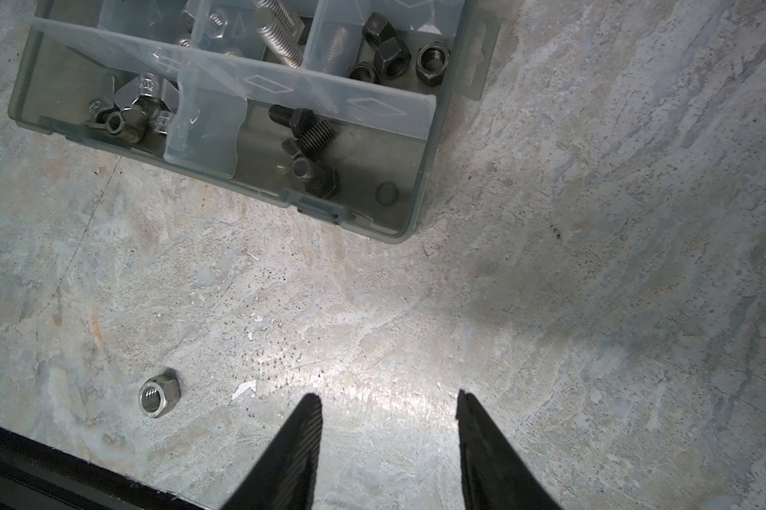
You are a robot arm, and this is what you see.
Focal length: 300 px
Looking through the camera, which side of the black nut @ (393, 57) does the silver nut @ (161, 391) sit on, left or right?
left
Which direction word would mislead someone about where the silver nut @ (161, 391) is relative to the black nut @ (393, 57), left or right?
right
